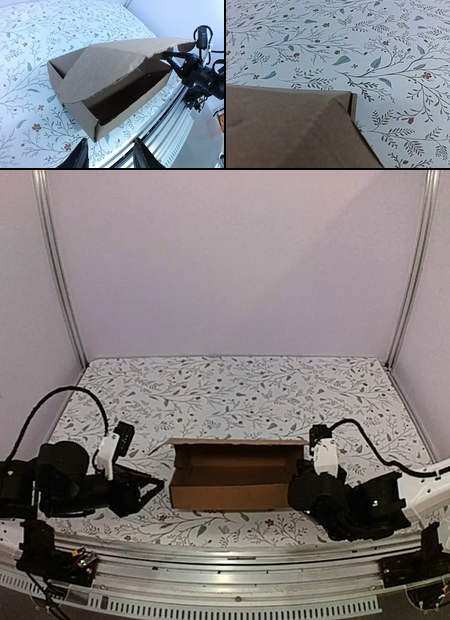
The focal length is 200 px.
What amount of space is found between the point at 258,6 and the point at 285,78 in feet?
1.13

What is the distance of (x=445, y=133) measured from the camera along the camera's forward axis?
24.3 centimetres

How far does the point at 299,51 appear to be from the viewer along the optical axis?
38.0 cm

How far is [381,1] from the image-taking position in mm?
490

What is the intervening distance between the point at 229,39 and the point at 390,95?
39.8 cm

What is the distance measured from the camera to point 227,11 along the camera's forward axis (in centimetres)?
55.9

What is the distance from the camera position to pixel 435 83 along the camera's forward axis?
0.30 m

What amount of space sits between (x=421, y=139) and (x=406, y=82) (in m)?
0.10

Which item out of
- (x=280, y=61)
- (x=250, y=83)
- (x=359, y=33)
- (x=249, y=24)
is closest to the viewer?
(x=250, y=83)

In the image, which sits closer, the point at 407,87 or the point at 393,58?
the point at 407,87

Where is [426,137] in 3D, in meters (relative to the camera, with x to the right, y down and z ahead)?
(0.119, 0.073, 0.244)

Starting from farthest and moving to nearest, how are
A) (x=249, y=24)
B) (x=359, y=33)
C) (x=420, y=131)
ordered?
(x=249, y=24)
(x=359, y=33)
(x=420, y=131)

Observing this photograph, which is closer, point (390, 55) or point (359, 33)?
point (390, 55)

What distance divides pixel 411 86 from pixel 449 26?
8.72 inches

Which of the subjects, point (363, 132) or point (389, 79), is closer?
point (363, 132)

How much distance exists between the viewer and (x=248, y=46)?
0.41 metres

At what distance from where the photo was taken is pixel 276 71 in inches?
13.71

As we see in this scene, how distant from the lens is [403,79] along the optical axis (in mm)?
312

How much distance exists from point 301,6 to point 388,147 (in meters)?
0.43

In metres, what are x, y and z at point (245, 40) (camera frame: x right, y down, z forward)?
(-0.219, -0.102, 0.430)

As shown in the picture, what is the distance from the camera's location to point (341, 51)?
0.37 metres

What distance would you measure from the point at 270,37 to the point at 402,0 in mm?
357

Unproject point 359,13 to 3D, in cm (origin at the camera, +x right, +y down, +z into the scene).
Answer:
(5.2, -16.8, 45.6)
